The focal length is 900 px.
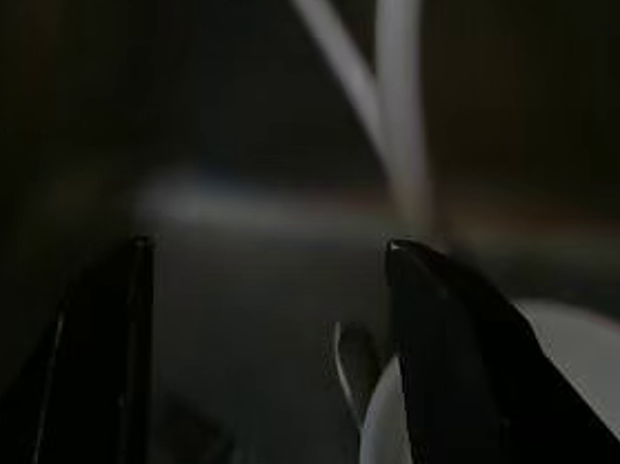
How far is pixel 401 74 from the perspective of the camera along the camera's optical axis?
21.7 cm

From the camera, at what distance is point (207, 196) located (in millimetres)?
409

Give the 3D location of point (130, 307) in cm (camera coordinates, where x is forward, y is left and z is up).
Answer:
(8.8, 1.8, -0.7)

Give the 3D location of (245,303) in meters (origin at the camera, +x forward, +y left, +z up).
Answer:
(0.403, 0.029, -0.031)

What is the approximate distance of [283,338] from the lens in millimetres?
397

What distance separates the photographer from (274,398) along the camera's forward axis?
0.381 metres

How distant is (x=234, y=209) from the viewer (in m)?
0.413

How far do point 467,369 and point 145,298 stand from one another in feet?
0.105

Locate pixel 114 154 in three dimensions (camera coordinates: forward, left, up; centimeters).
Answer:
(39.0, 8.7, 3.5)

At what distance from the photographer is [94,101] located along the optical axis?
0.365 meters

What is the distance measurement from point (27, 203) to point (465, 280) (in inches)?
12.14

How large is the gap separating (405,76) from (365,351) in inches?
7.93

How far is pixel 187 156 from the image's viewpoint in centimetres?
39.8

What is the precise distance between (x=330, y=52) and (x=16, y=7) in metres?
0.118

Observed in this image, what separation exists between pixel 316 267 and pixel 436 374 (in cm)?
32.4

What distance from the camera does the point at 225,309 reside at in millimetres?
400

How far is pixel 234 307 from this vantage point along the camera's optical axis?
401mm
